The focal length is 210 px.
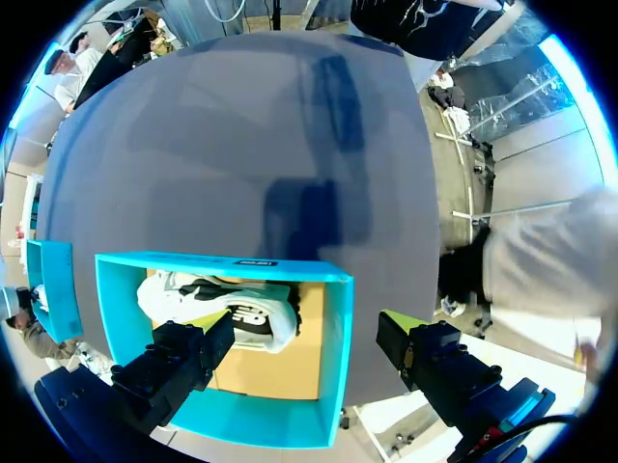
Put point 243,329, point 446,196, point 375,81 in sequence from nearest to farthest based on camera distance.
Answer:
point 243,329 < point 375,81 < point 446,196

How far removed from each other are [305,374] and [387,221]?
0.329 metres

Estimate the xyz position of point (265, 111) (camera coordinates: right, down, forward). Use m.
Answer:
(-0.085, -0.249, 0.347)

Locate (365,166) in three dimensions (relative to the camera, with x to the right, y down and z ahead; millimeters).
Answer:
(108, -129, 354)

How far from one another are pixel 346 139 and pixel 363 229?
0.174 m

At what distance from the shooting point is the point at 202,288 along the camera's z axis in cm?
26.2

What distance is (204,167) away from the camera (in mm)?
336

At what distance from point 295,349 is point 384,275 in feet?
0.688

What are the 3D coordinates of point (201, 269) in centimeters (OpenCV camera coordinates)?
(-11.2, 3.5, 19.2)

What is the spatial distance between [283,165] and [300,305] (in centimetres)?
24.4

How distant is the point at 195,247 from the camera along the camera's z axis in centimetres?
32.9

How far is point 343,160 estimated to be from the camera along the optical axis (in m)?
0.351

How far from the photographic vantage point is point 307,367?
1.070ft

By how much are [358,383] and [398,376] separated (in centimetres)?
9.6

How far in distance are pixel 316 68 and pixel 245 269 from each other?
0.463 m

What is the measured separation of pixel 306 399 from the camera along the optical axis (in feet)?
1.053

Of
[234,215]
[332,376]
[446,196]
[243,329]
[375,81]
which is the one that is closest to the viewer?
[332,376]

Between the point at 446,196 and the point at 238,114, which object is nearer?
the point at 238,114

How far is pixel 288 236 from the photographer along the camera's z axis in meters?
0.340

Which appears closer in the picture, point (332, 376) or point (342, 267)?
point (332, 376)

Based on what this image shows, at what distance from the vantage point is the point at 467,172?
3.918 feet

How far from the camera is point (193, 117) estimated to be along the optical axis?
13.30 inches

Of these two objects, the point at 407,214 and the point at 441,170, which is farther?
the point at 441,170
